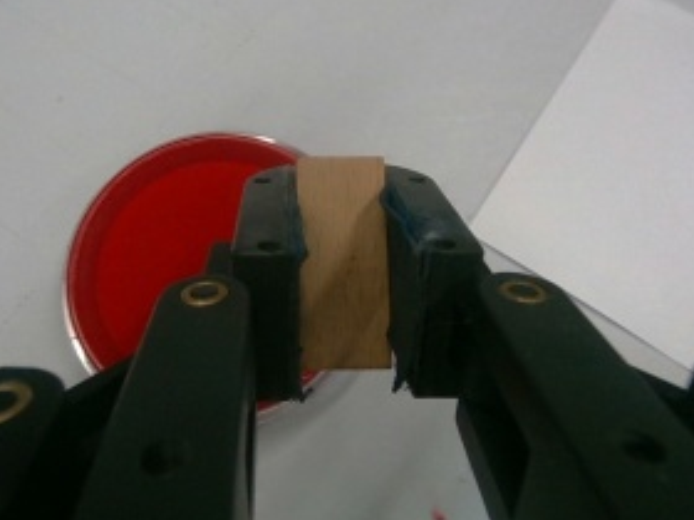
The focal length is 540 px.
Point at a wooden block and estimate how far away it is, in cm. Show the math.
Position in the image: (338, 179)
Edges: (339, 160), (346, 368)
Apparent size = √((346 − 339)² + (368 − 160)²) = 208 px
Actual size ≈ 3.9 cm
Depth = focal length × actual size / apparent size = 540 × 3.9 / 208 = 10.1 cm
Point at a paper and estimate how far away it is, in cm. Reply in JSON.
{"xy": [660, 204], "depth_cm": 15.5}
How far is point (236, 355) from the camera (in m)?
0.07
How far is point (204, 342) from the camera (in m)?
0.07
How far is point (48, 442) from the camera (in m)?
0.06
